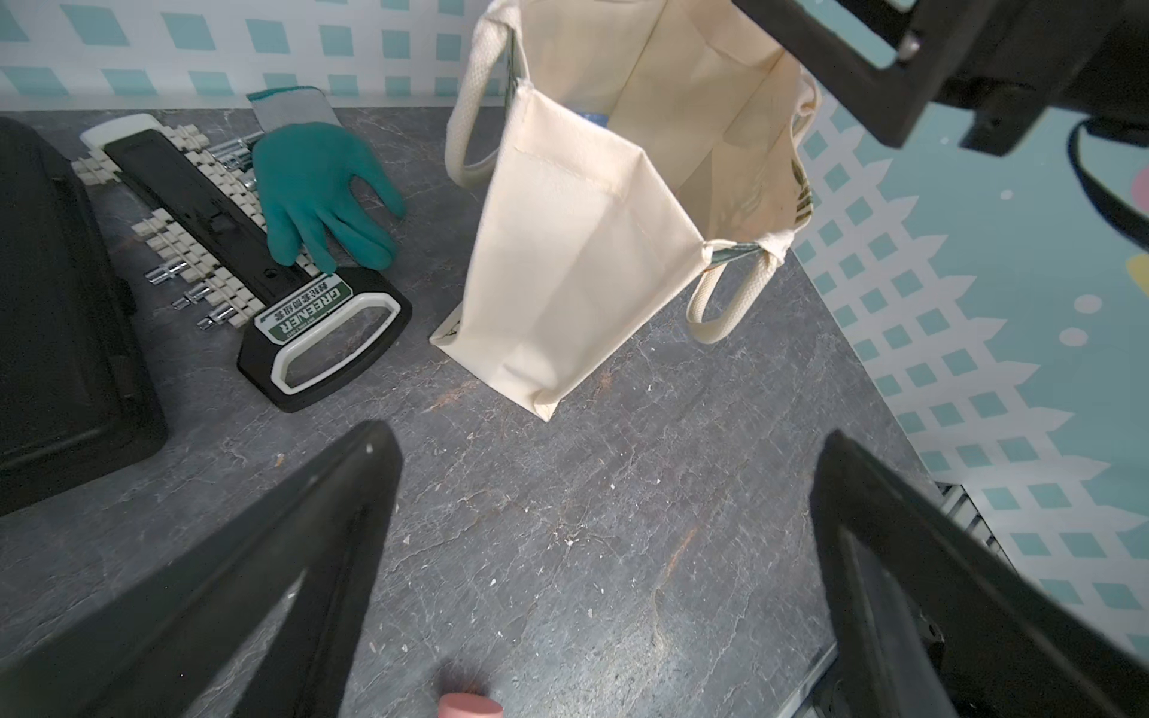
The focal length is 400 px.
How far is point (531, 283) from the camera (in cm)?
24.9
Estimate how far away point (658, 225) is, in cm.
18.0
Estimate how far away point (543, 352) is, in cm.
30.0
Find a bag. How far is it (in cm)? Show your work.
Position in the image: (620, 210)
Opposite edges: (486, 198), (806, 223)
Span in the image = sqrt((806 - 486)**2 + (223 - 198)**2) = 321 px
True span ~ 16.1 cm
Distance = focal length * true span / span in the image = 400 * 16.1 / 321 = 20.1 cm
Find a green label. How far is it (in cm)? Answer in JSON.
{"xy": [313, 303], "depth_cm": 32.3}
